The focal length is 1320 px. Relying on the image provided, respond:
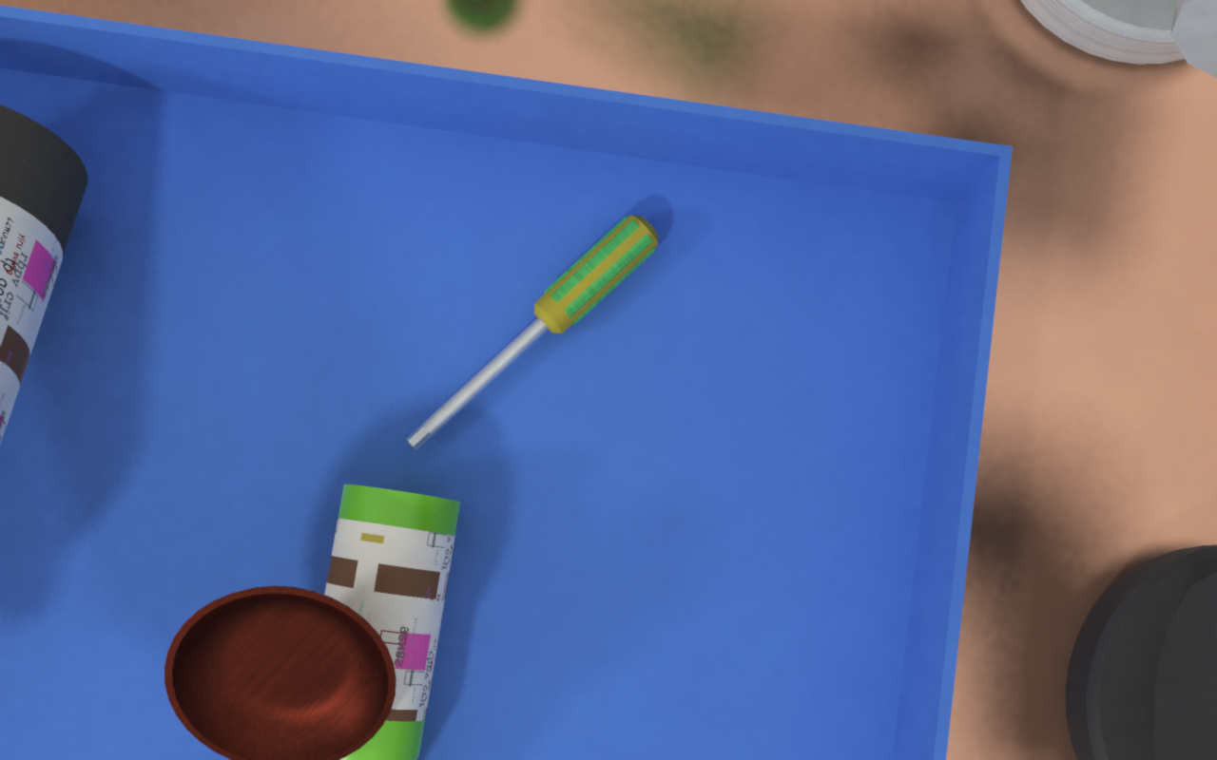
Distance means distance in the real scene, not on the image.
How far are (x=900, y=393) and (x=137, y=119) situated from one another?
38.7 centimetres

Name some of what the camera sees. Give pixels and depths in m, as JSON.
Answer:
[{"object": "screwdriver", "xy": [560, 307], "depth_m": 0.601}]

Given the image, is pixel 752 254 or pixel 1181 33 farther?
pixel 752 254

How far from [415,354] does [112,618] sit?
0.18 m

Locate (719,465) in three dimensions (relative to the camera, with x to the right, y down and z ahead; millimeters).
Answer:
(51, 40, 610)

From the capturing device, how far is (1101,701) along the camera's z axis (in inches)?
22.15

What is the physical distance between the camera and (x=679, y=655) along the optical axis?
0.60 meters

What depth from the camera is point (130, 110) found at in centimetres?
63.5

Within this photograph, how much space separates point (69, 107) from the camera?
636 mm

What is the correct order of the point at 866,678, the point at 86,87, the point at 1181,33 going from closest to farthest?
the point at 1181,33 < the point at 866,678 < the point at 86,87

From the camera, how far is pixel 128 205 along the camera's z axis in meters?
0.63

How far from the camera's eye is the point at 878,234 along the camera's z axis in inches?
24.60

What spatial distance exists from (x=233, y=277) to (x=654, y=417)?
0.689 feet

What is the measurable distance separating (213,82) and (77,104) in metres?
0.08

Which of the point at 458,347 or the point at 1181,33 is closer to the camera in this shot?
the point at 1181,33

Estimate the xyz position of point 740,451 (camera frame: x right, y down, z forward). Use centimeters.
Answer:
(6.1, 3.3, 61.1)

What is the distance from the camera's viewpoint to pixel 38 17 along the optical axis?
56.6 centimetres

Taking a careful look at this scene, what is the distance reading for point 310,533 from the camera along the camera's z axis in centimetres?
60.6
